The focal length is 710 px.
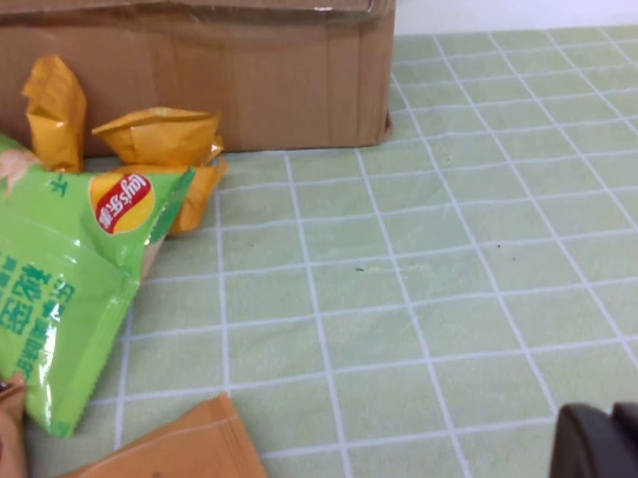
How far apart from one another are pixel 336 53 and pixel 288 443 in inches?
9.20

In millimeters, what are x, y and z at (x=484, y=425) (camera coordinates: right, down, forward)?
(71, 80, 305)

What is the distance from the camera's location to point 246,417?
0.31 meters

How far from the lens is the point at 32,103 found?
1.275ft

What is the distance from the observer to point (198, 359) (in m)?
0.34

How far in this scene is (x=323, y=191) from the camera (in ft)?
1.45

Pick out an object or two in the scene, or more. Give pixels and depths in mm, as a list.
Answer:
- green bag (41, 261): 306 mm

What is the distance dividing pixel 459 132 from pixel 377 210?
0.360 feet

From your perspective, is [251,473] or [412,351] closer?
[251,473]

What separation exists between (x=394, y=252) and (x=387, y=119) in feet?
0.47

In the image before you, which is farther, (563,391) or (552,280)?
(552,280)

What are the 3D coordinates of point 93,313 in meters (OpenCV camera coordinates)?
(-0.098, 0.033, 0.311)

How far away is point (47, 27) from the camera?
39.7 centimetres

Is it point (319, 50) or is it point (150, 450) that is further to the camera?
point (319, 50)

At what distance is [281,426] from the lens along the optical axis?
30.5 centimetres

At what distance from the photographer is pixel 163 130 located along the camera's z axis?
404 mm

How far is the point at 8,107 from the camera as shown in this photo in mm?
425

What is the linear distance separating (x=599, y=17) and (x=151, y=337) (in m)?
0.50
